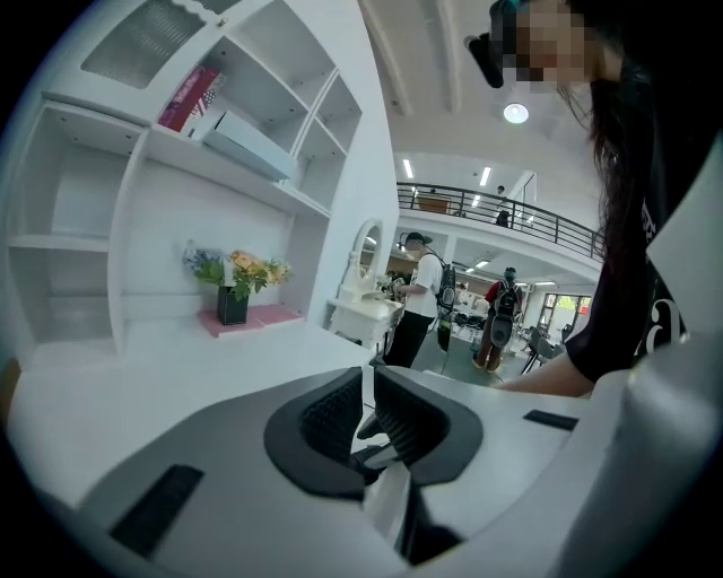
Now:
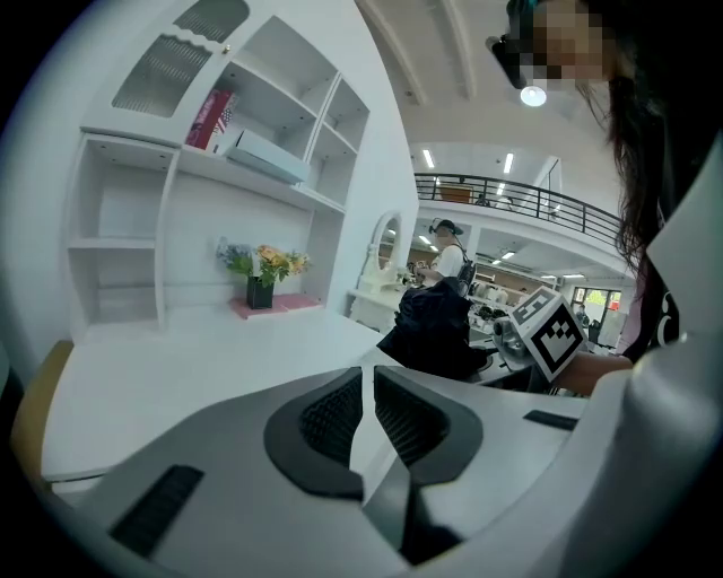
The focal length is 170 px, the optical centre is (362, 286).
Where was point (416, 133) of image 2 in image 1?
[398, 143]
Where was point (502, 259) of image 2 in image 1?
[475, 267]
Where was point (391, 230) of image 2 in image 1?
[370, 238]
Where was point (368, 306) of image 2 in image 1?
[349, 316]
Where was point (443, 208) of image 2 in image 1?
[421, 217]
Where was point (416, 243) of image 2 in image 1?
[395, 251]
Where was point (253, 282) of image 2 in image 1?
[225, 293]
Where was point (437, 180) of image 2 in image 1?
[416, 190]
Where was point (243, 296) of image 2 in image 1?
[213, 308]
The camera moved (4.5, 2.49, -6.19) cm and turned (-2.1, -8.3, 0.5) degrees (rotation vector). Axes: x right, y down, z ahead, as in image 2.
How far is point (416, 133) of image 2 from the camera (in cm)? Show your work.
Match in image 1: (398, 143)
Lens distortion: too large to triangulate
Depth ≈ 344.9 cm
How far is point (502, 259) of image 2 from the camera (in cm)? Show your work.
Match in image 1: (475, 267)
Lens distortion: too large to triangulate
Depth ≈ 426.3 cm
